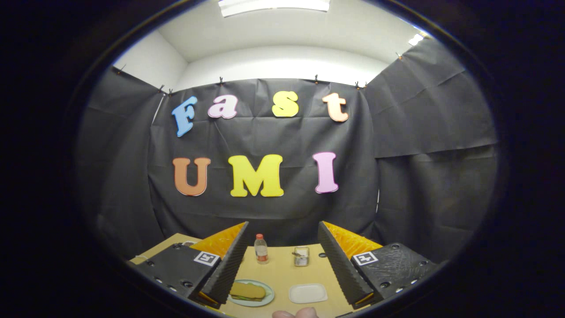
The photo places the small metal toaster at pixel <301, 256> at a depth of 55.2 cm.
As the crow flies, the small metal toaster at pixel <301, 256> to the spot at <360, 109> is 120.9 cm.
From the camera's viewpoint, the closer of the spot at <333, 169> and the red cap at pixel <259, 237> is the red cap at pixel <259, 237>.
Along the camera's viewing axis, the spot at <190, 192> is 82.7 cm out.
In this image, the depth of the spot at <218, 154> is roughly 89.9 cm.
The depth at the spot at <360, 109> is 94.5 cm.
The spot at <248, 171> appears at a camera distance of 91.0 cm.
